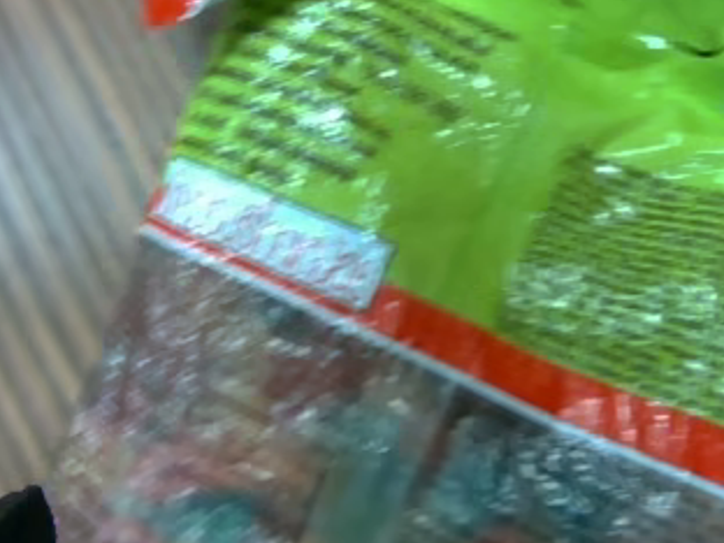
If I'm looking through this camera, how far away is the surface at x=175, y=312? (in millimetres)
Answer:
The estimated depth of the surface at x=175, y=312 from the camera is 138 millimetres.
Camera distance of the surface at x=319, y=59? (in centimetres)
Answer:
The surface at x=319, y=59 lies at roughly 13.7 centimetres from the camera.
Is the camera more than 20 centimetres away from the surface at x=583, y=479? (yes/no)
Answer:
No.
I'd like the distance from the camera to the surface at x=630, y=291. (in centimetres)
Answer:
From the viewpoint of this photo, the surface at x=630, y=291 is 12.0 centimetres away.
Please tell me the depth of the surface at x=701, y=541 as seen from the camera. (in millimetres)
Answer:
From where the picture was taken, the surface at x=701, y=541 is about 108 millimetres away.
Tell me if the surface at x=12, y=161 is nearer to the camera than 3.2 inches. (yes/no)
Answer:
No.
